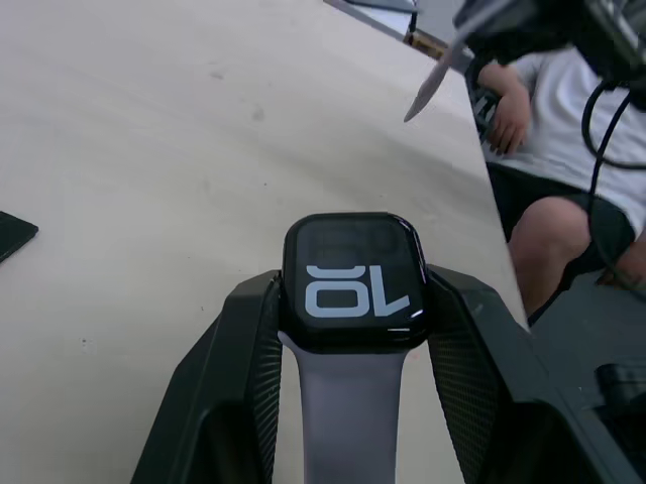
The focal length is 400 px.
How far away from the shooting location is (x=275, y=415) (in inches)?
3.05

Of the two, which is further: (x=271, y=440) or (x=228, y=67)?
(x=228, y=67)

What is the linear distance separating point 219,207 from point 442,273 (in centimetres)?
12.7

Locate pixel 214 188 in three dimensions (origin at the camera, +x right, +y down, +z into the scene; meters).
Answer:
(-0.053, -0.026, 0.197)

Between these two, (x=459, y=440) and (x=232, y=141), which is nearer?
(x=459, y=440)

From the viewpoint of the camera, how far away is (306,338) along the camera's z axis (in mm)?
82

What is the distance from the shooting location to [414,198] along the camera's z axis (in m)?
0.259

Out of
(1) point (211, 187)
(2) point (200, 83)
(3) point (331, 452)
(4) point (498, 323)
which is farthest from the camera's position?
(2) point (200, 83)

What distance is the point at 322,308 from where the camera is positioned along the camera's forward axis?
0.279ft

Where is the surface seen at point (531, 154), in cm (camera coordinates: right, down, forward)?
(54.7, -22.4, 101.5)

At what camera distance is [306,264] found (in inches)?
3.69

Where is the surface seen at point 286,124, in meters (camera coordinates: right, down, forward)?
(-0.023, -0.078, 0.265)

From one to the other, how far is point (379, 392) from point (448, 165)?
257mm

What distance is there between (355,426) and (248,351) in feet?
0.129

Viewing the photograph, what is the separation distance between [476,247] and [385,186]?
0.228 ft

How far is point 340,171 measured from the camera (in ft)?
0.817

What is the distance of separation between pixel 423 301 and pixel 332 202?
0.145 metres

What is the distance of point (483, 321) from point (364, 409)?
36mm

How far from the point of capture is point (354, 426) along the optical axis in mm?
89

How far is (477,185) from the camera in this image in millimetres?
307

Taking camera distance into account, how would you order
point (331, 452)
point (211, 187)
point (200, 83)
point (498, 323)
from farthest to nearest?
point (200, 83) → point (211, 187) → point (331, 452) → point (498, 323)

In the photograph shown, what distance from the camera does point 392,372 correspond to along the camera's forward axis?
0.282 feet

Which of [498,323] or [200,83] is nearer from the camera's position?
[498,323]
